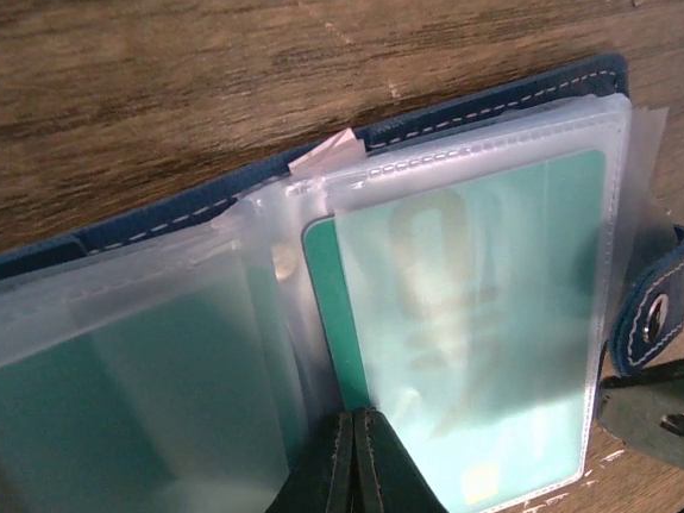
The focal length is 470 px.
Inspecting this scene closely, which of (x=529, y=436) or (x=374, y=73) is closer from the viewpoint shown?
(x=374, y=73)

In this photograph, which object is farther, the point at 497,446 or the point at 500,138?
the point at 497,446

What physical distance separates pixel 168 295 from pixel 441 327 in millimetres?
48

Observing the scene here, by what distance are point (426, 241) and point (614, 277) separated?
45 millimetres

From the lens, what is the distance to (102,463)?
7.3 cm

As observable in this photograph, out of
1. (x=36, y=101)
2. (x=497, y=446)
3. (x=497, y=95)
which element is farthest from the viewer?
(x=497, y=446)

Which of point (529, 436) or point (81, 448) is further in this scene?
point (529, 436)

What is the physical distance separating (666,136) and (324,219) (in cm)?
9.1

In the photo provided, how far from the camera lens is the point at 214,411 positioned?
0.250ft

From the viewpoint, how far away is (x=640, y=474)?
7.01 inches

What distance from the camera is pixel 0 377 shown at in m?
0.063

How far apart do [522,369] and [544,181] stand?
0.133 ft

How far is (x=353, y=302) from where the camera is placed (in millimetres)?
79

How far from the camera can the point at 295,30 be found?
66 mm

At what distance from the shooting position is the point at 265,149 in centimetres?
7.1

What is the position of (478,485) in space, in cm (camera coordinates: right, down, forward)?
(3.3, 5.4, 10.8)

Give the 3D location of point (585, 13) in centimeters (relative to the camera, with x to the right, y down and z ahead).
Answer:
(4.5, -4.5, 8.6)

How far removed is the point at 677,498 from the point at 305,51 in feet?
0.838

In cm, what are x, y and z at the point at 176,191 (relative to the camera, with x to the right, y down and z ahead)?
(-2.4, -0.9, 6.8)

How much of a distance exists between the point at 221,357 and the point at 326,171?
3.3 cm

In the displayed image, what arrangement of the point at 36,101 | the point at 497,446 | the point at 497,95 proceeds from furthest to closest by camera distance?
the point at 497,446, the point at 497,95, the point at 36,101

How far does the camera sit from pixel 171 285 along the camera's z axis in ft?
0.217

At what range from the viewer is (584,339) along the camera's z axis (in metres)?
0.096
